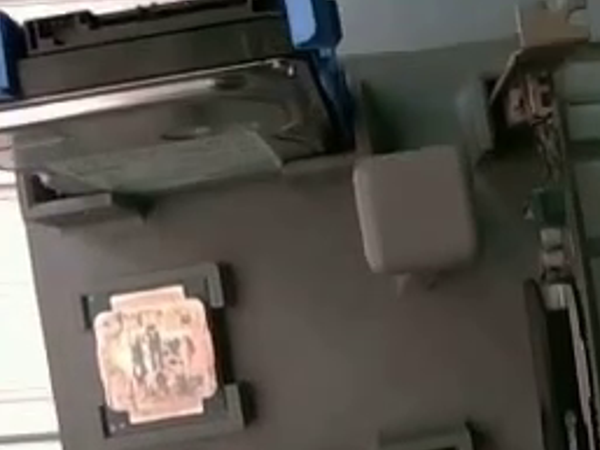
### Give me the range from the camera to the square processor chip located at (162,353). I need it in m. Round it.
About 0.35 meters from the camera.

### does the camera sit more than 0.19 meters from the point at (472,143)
Yep

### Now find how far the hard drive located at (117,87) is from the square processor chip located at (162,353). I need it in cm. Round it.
About 15 centimeters.

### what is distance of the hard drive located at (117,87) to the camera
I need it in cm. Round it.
Maybe 23 centimeters.

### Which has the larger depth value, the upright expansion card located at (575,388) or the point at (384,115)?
the point at (384,115)

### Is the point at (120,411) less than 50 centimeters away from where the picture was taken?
Yep

